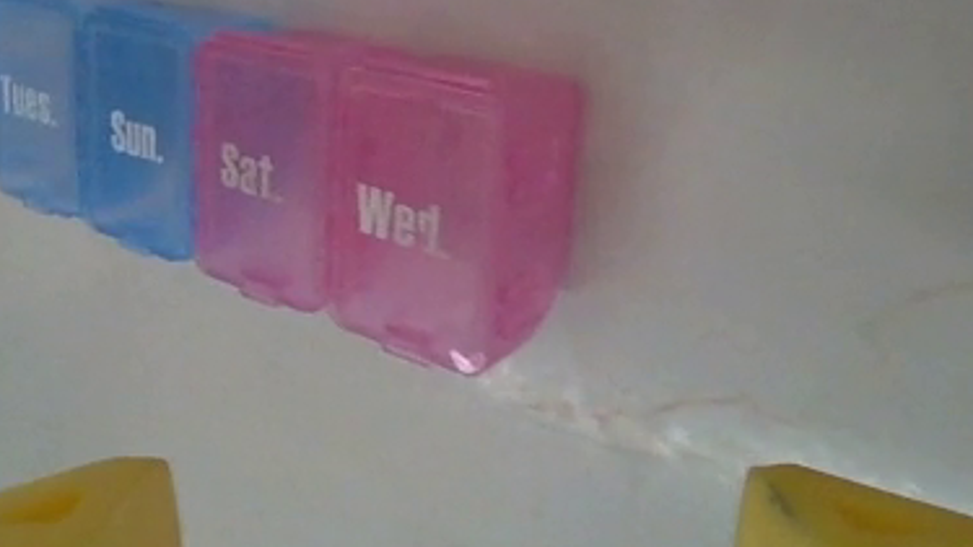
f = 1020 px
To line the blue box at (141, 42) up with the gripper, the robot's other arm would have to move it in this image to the right.
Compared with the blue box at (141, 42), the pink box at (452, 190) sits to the right in the photo.
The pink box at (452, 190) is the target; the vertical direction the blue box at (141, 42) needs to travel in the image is down.
